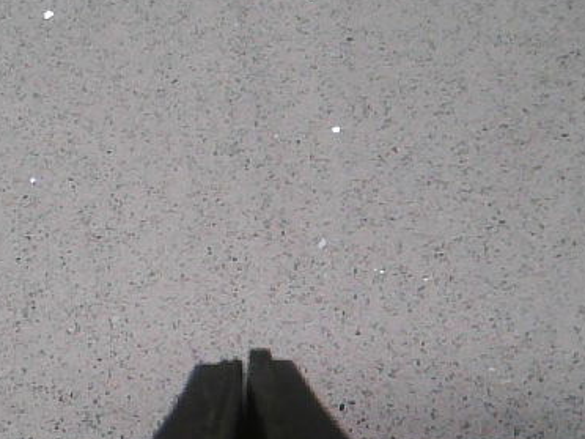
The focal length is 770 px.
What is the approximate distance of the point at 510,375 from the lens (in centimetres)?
36.8

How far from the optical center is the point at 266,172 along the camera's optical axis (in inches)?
17.55

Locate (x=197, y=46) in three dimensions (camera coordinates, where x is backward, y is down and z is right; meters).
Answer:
(-0.503, -0.113, -0.062)

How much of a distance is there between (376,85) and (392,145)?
0.044 meters

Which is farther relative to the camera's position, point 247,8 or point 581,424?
point 247,8

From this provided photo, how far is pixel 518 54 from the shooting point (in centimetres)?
45.5

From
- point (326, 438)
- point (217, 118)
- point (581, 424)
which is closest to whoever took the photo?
point (326, 438)

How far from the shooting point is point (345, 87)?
1.528 ft

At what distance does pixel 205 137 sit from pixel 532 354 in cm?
22.2

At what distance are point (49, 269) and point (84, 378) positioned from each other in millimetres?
73

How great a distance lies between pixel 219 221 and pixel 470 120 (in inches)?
5.96

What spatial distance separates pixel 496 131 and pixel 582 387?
0.478 feet

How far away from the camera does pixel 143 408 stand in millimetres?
389

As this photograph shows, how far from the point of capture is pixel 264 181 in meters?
0.443

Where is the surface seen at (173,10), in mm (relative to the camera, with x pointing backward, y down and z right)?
(-522, -142, -81)

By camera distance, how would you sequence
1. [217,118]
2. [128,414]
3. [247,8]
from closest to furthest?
[128,414]
[217,118]
[247,8]

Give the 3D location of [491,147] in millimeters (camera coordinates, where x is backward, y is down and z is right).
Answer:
(-429, -39, 108)

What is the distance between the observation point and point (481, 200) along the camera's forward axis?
1.358 ft

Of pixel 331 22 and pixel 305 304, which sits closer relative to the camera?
pixel 305 304

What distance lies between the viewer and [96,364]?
40.6cm

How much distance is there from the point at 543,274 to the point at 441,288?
0.049m

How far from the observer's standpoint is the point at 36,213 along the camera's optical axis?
0.460m

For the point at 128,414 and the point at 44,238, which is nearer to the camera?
the point at 128,414
